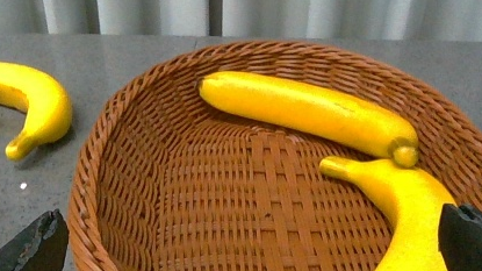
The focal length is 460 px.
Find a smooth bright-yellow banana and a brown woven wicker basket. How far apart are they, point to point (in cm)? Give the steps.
Smooth bright-yellow banana: pixel (336, 115), depth ~ 36.4 cm
Brown woven wicker basket: pixel (225, 257), depth ~ 28.5 cm
Difference across the image ~ 12.6 cm
Depth difference = 36.4 - 28.5 = 7.9 cm
Total distance = sqrt(difference across the image**2 + depth difference**2) = sqrt(12.6**2 + 7.9**2) = 14.9 cm
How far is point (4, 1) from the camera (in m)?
0.67
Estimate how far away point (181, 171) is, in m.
0.36
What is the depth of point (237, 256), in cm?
28.6
